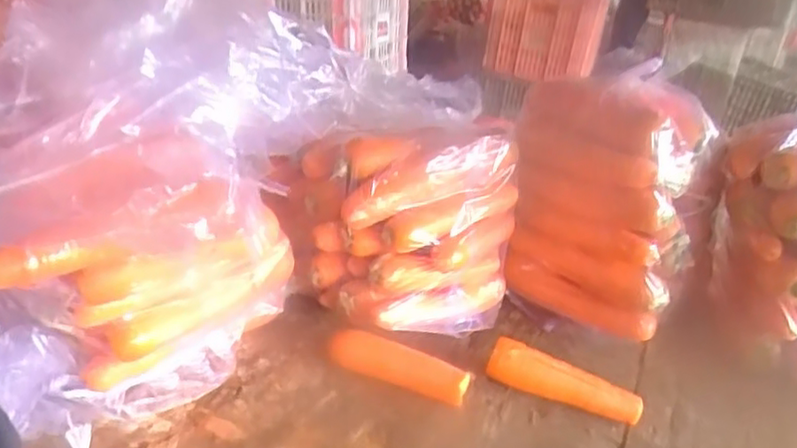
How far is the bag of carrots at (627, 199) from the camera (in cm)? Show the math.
Opposite edges: (644, 60), (644, 340)
True span ≈ 35.9 cm
Apparent span = 340 - 60 = 280 px
Focal length ≈ 670 px
Depth = focal length · true span / apparent span = 670 · 35.9 / 280 = 85.9 cm
